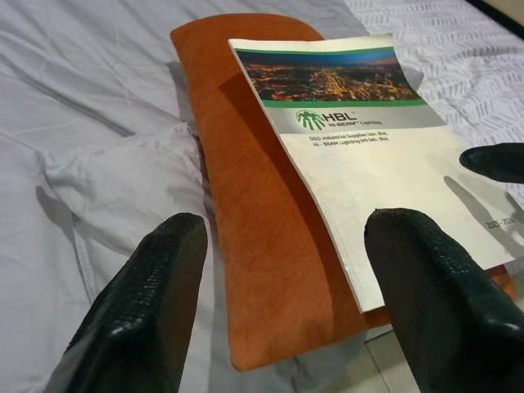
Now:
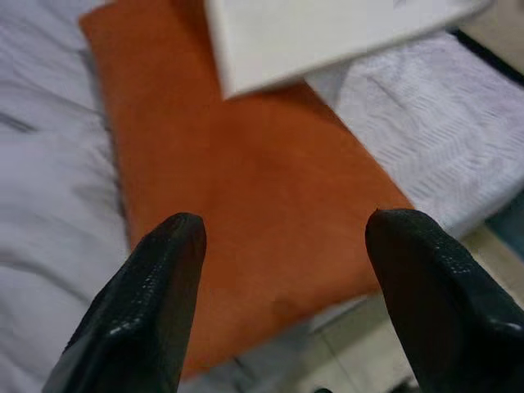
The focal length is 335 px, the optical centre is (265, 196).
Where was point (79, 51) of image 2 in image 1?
[168, 65]
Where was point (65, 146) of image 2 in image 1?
[160, 151]
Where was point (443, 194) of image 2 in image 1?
hidden
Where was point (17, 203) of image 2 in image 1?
[123, 198]
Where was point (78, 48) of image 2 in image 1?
[167, 62]
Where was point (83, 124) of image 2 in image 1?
[173, 132]
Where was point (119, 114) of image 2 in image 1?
[208, 126]
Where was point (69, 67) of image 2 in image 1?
[159, 79]
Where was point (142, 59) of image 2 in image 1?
[229, 77]
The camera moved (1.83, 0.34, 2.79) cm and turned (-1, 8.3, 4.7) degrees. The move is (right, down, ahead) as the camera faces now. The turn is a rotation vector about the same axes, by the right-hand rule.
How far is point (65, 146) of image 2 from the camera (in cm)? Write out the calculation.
Same point in image 1: (160, 151)
Lens distortion: small
Without the rotation = (160, 151) rotated by (1, -8.3, -4.7) degrees = (100, 154)
Parallax in x = 100 - 65 = 35 px
Pixels from centre = 100 - 265 = -165 px
Depth = (focal length × move right - pixels from centre × move ahead) / parallax = (335 × 1.83 - (-165) × 2.79) / 35 = (613.05 - (-460.35)) / 35 = 1073.4 / 35 = 30.7 cm
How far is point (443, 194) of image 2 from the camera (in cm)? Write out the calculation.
Same point in image 1: hidden, so can't triangulate
Depth ≈ 49.6 cm
